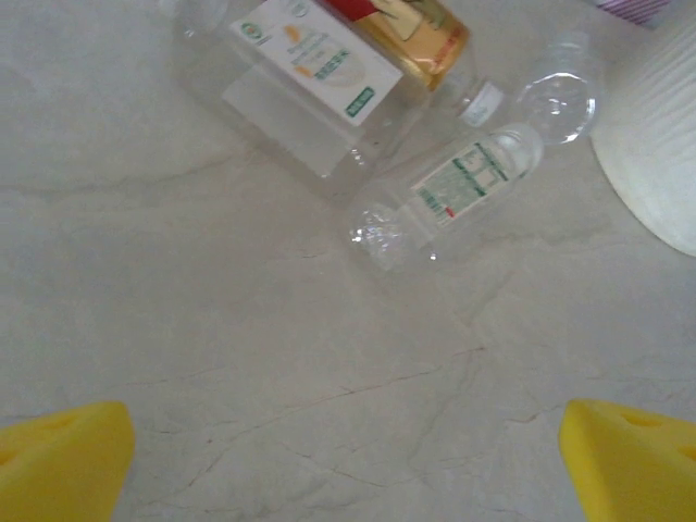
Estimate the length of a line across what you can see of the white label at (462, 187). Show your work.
Actual size ≈ 2.7 cm
Endpoints: (446, 163), (474, 203)
Size in pixels = √((474 − 446)² + (203 − 163)²) = 49 px
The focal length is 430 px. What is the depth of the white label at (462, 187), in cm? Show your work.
Depth = focal length × actual size ÷ size in pixels = 430 × 2.7 ÷ 49 = 23.7 cm
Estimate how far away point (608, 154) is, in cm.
39.0
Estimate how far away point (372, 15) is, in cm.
26.7
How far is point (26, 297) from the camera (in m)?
0.190
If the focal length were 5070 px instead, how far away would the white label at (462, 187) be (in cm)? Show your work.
Depth = focal length × actual size ÷ size in pixels = 5070 × 2.7 ÷ 49 = 279.4 cm
